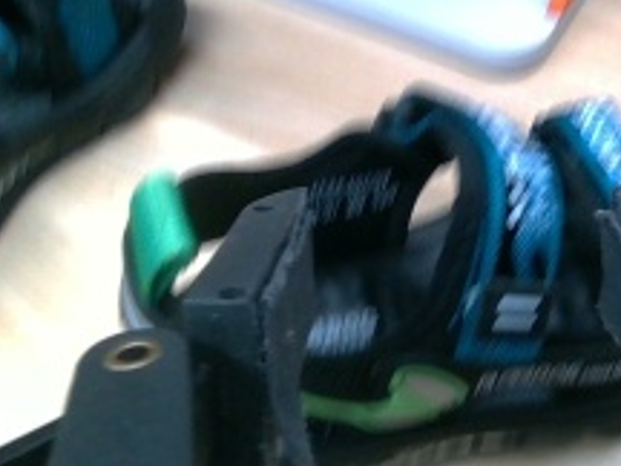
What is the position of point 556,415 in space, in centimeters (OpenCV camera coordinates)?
(6.5, 4.9, 16.1)

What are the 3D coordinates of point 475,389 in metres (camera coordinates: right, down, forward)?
(0.040, 0.037, 0.148)

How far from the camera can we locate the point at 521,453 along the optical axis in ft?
0.586

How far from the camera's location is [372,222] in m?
0.175

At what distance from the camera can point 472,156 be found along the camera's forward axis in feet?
0.440

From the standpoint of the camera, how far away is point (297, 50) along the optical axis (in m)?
0.282

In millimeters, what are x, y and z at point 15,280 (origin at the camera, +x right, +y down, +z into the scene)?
(-102, 16, 241)

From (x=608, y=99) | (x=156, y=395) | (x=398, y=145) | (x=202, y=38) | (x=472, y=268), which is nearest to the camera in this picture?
(x=156, y=395)

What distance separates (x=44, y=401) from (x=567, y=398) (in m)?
0.159

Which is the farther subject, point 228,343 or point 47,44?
point 47,44

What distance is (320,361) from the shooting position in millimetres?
135

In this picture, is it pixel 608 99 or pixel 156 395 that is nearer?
pixel 156 395

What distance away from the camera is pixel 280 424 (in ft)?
0.249

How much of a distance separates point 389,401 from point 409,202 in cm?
5.6

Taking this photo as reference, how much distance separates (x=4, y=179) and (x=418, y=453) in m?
0.178

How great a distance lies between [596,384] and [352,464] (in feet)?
0.218

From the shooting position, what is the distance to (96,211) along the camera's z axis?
0.823 ft

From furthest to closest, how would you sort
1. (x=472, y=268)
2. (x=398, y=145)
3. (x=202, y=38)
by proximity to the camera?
(x=202, y=38) → (x=398, y=145) → (x=472, y=268)

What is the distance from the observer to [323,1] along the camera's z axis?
28.9 centimetres

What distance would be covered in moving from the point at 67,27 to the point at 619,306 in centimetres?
22.4

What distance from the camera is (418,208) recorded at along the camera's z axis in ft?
0.740

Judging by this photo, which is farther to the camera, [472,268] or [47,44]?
[47,44]
